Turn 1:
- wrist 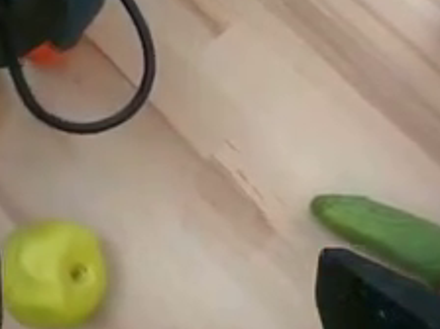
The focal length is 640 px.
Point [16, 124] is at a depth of 48.4 cm.
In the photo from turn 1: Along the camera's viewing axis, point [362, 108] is 47.3 cm out.
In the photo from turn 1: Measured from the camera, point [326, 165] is 46.3 cm away.
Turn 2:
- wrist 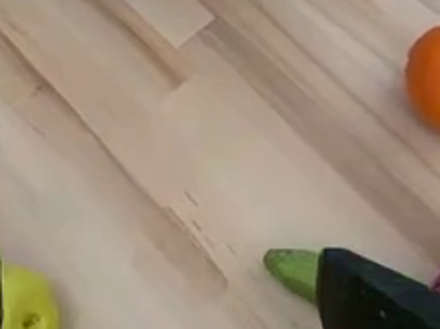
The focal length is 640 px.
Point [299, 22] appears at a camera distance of 51.6 cm.
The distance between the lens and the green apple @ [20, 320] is 38.6 cm.
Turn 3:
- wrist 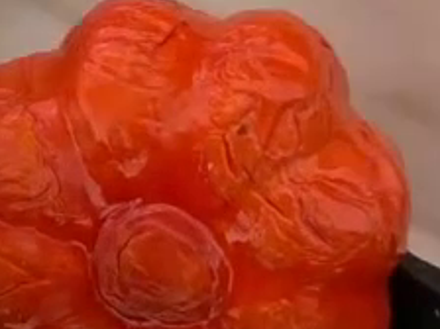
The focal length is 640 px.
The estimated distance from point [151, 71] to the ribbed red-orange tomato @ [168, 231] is 2.2 cm.
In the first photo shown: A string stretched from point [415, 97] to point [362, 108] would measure 3.6 cm.
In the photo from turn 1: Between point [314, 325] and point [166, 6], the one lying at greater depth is point [166, 6].
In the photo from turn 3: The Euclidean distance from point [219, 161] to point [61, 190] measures 2.2 cm.
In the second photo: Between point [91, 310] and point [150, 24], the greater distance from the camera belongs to point [150, 24].
